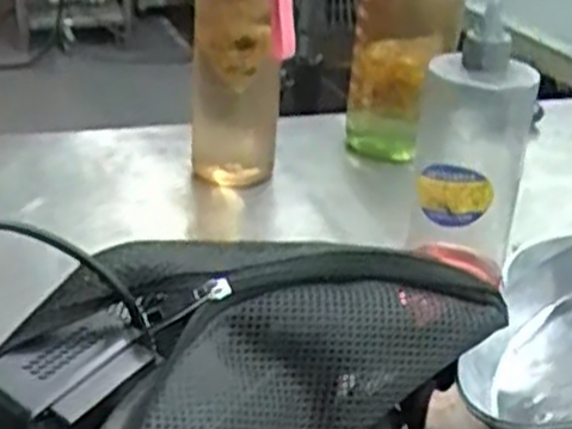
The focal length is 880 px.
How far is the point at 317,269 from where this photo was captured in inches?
17.03

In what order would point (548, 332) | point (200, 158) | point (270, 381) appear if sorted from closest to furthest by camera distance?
point (270, 381), point (548, 332), point (200, 158)

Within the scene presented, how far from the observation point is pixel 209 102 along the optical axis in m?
0.697

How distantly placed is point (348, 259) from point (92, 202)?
31.3cm

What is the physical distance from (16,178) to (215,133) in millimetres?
168

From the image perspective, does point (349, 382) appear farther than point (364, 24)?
No

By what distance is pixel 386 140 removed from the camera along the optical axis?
809mm

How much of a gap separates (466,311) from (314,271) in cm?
8.3

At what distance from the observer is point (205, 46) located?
26.49 inches

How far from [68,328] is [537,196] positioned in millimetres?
498

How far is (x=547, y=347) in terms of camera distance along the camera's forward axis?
0.492 metres

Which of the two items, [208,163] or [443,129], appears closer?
[443,129]

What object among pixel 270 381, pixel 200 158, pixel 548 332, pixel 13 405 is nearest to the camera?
pixel 13 405

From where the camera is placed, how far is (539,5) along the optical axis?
140.6 cm

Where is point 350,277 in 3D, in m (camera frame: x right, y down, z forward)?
(0.032, 0.032, 0.440)

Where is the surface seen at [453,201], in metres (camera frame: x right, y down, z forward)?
(0.097, -0.008, 0.513)

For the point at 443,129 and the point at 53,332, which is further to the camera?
the point at 443,129

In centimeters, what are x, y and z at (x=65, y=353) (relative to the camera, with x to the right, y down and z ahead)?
(-9.8, 6.2, 38.7)

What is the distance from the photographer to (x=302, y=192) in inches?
27.80

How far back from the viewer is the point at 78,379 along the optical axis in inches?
14.81

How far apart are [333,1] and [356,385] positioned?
1080mm

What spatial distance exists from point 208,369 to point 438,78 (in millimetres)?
221

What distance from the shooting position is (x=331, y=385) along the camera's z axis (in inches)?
16.76
